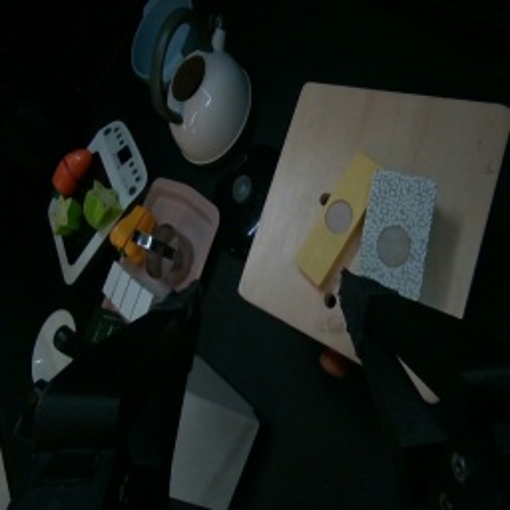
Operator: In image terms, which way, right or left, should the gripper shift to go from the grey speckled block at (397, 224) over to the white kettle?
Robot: left
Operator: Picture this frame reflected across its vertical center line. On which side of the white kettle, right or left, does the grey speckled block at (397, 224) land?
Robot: left
